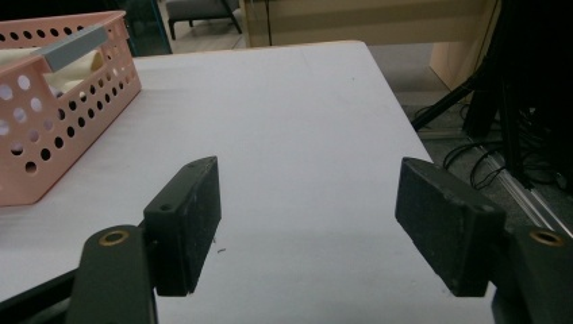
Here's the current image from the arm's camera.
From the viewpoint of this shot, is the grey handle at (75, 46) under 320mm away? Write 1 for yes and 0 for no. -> 1
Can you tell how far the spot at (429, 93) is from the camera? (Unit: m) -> 1.670m
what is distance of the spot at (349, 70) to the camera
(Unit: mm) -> 329mm
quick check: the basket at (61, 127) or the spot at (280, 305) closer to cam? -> The spot at (280, 305)
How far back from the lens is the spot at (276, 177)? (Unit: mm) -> 197mm
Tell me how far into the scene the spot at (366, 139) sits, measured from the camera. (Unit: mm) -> 221mm
